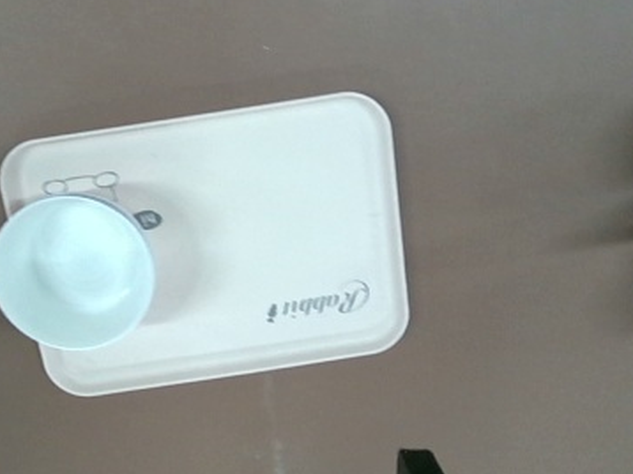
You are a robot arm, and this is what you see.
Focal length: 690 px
(1) lateral delta fingertips to the white cup located at x=71, y=269
Report lengths in inches. Leave out the unit. Count right as positive.
Solution: -4.9
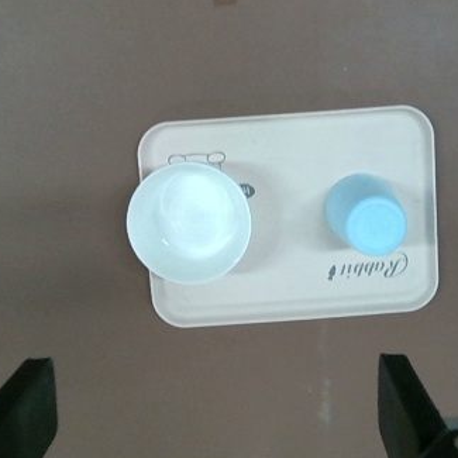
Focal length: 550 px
(2) lateral delta fingertips to the tray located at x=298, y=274
Report lengths in inches. Leave out the unit. Use signs: + is right.
Solution: +2.2
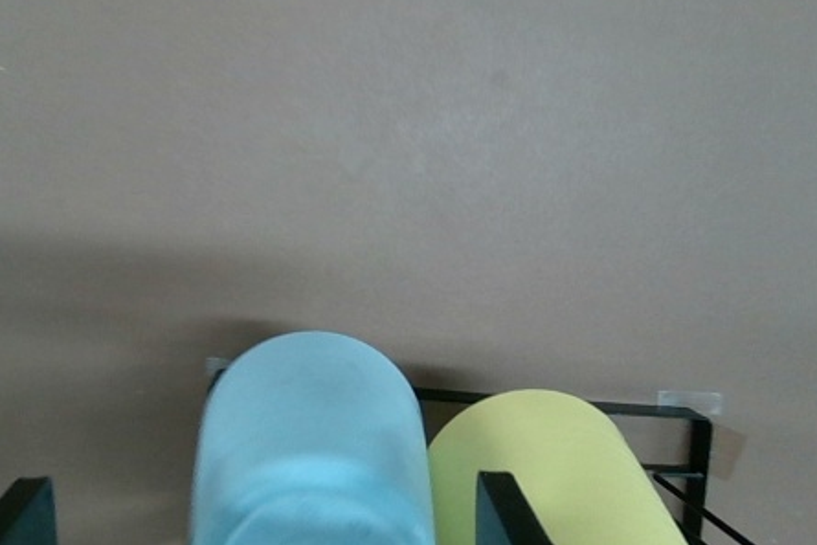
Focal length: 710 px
(3) lateral delta fingertips to the blue cup located at x=311, y=514
Report lengths in inches. Leave out the unit. Count right as positive.
Solution: +0.4
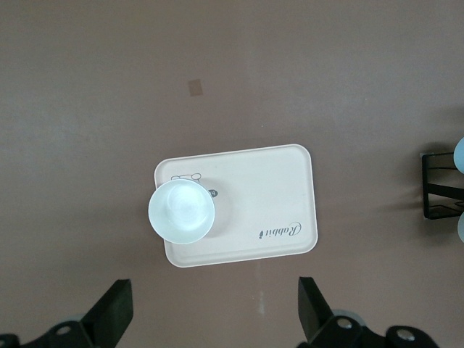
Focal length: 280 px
(4) lateral delta fingertips to the tray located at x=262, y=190
Report lengths in inches. Leave out the unit. Use signs: + is right.
Solution: +2.5
